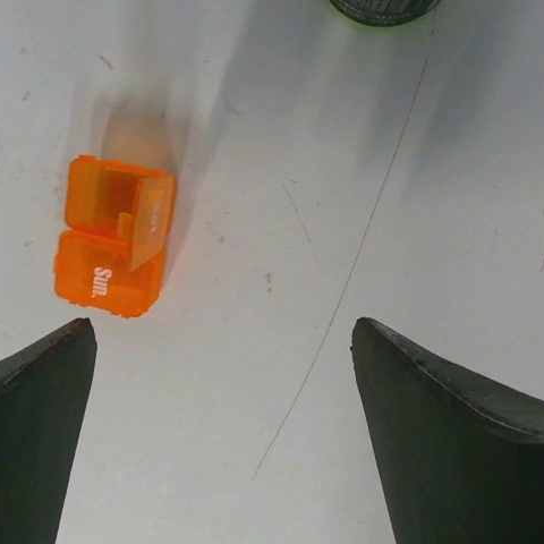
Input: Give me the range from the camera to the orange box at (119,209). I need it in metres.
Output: 0.185m
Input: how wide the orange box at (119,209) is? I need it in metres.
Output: 0.037m
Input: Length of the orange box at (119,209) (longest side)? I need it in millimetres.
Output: 56mm
